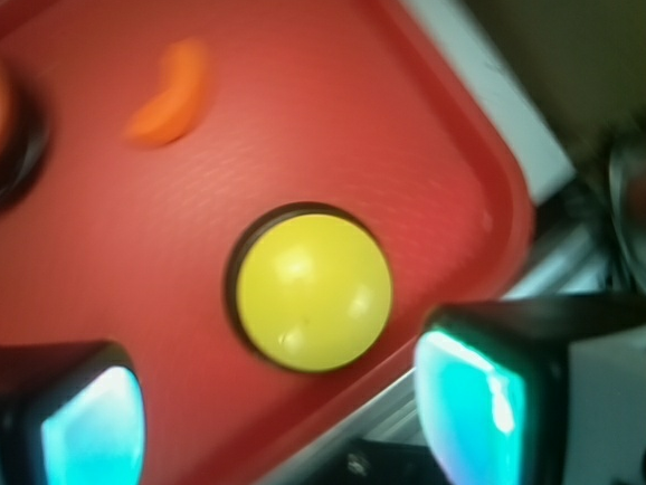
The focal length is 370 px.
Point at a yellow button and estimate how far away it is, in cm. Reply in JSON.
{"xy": [314, 291], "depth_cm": 16.5}
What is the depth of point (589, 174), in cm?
20.5
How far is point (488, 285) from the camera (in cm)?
19.0
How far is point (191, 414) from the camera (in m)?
0.188
